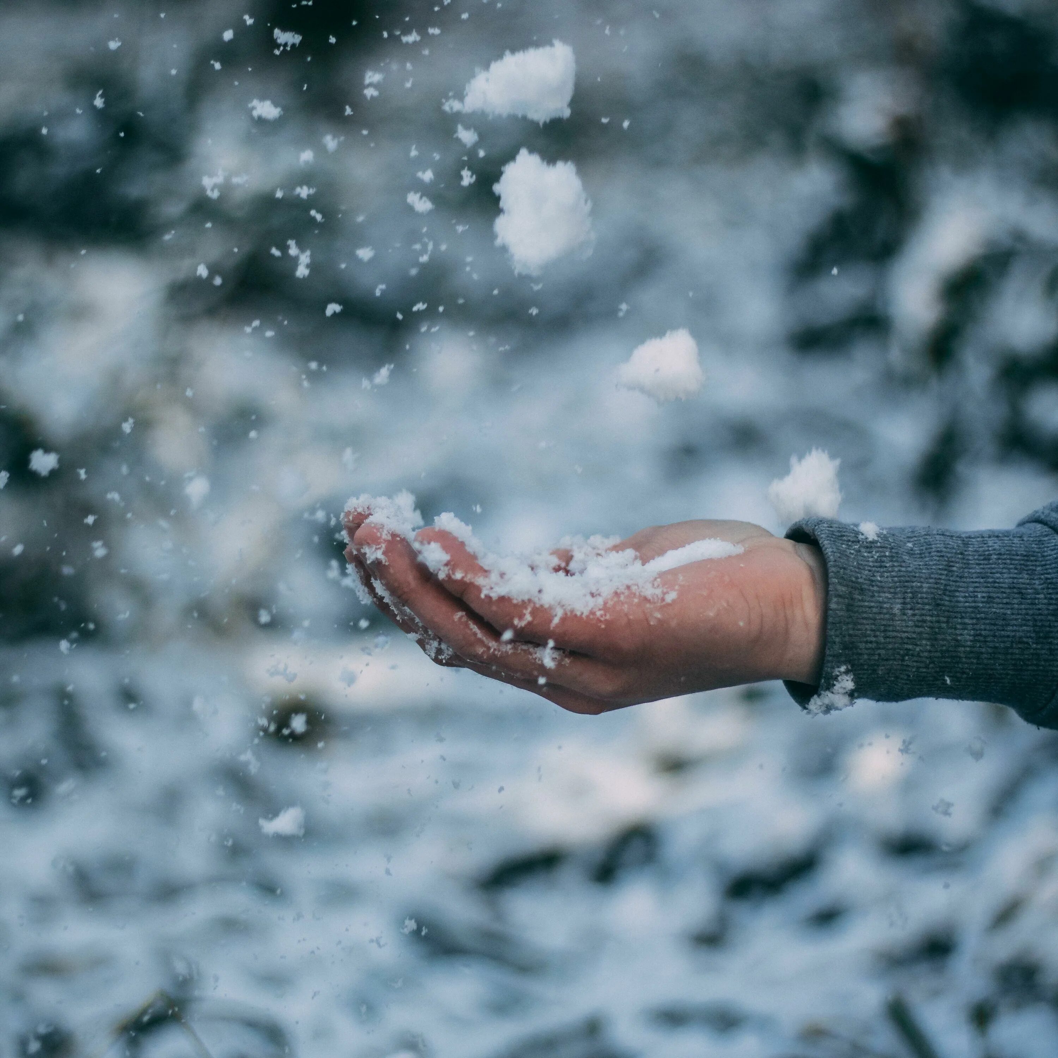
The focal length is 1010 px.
sensor-to-spot at (354,891) distance ... 394mm
measured depth of the spot at (287,853) ... 392mm
the falling snow clump at (541,212) depth (from camera) ... 376mm
viewer distance to the spot at (781,365) ... 386mm
the spot at (153,303) observed depth ... 382mm
